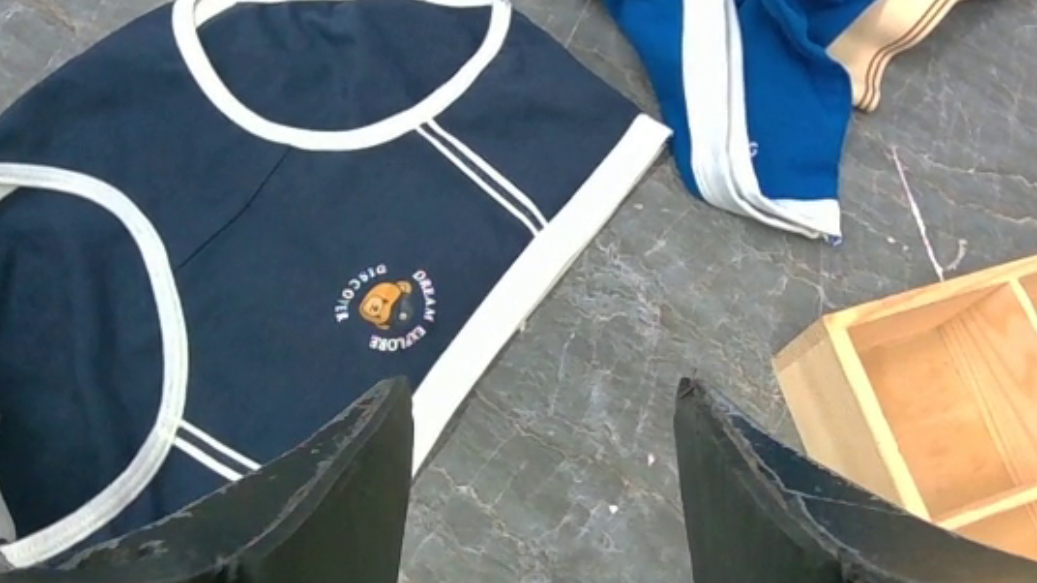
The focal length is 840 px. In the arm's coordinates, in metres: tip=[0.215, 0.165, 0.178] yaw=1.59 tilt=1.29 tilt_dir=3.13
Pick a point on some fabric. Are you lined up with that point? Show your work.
Fabric: at (264, 219)
Spot straight below the gripper: (494, 525)
Gap right in the picture ≈ -0.097 m
Gap up in the picture ≈ 0.117 m
Picture right, in the arm's axes = (cos(yaw), sin(yaw)) = (cos(1.59), sin(1.59)) = (-0.019, 1.000)
Picture up, in the arm's axes = (-sin(yaw), cos(yaw)) = (-1.000, -0.019)
Move = gap right × picture right + gap up × picture up = -0.097 × (-0.019, 1.000) + 0.117 × (-1.000, -0.019) = (-0.115, -0.099) m
Target = tip + move = (0.215, 0.165) + (-0.115, -0.099) = (0.100, 0.066) m
Length of the move = √((-0.115)² + (-0.099)²) = 0.152 m
Lined up (within 0.02 m)? 0.152 ≥ 0.02, so no
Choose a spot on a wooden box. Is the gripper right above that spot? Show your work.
Wooden box: at (1032, 396)
Spot straight below the gripper: (494, 525)
Gap right in the picture ≈ 0.197 m
Gap up in the picture ≈ 0.045 m
Picture right, in the arm's axes = (cos(yaw), sin(yaw)) = (cos(1.59), sin(1.59)) = (-0.019, 1.000)
Picture up, in the arm's axes = (-sin(yaw), cos(yaw)) = (-1.000, -0.019)
Move = gap right × picture right + gap up × picture up = 0.197 × (-0.019, 1.000) + 0.045 × (-1.000, -0.019) = (-0.049, 0.196) m
Target = tip + move = (0.215, 0.165) + (-0.049, 0.196) = (0.166, 0.361) m
Length of the move = √((-0.049)² + 0.196²) = 0.202 m
Lined up (within 0.02 m)? 0.202 ≥ 0.02, so no
